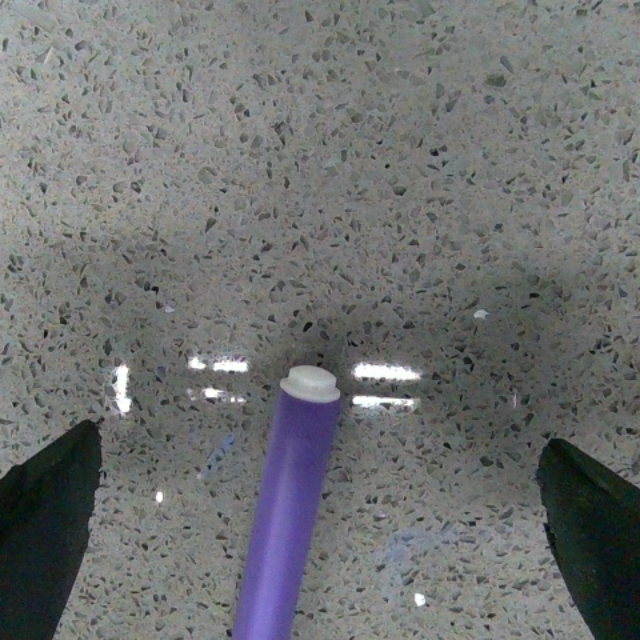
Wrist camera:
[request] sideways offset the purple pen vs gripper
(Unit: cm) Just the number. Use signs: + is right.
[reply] -0.4
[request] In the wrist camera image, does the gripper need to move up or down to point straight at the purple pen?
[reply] down
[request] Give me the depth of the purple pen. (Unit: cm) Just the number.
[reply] 12.7
